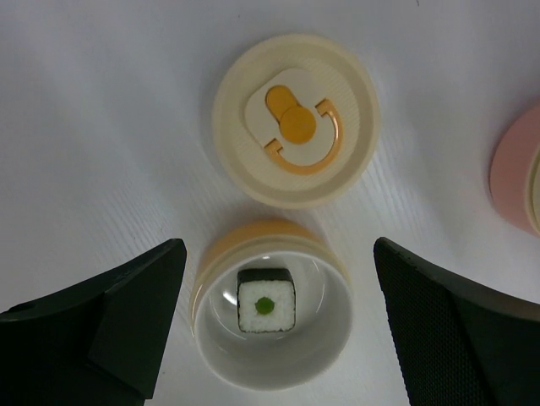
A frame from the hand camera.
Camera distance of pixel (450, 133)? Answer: 25.5 cm
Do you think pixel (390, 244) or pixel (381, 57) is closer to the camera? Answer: Pixel (390, 244)
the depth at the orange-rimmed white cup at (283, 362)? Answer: 25.0 cm
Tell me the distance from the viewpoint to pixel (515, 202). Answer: 22.9 cm
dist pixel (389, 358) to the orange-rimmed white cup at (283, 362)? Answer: 12.2 cm
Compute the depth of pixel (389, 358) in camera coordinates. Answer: 31.0 cm
